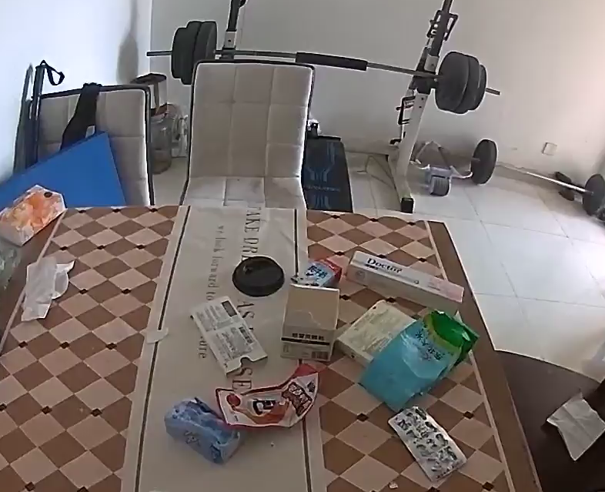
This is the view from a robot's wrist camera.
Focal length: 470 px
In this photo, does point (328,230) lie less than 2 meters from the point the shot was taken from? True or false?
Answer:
True.
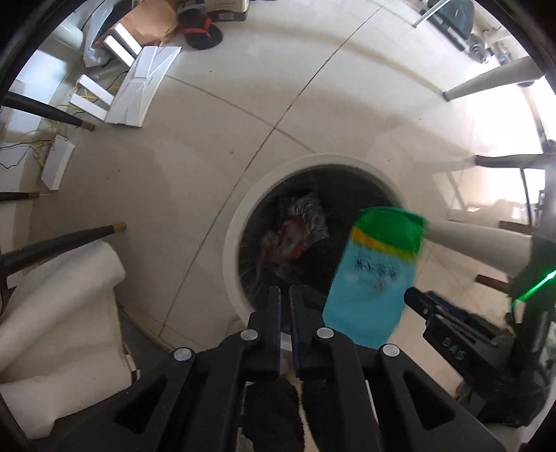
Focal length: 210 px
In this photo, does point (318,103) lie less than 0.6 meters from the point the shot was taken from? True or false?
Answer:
True.
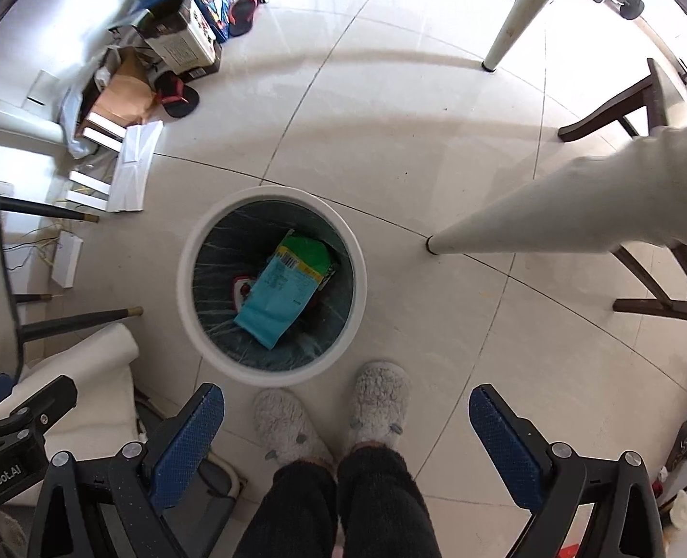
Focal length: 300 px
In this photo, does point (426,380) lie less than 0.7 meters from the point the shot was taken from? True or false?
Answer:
True.
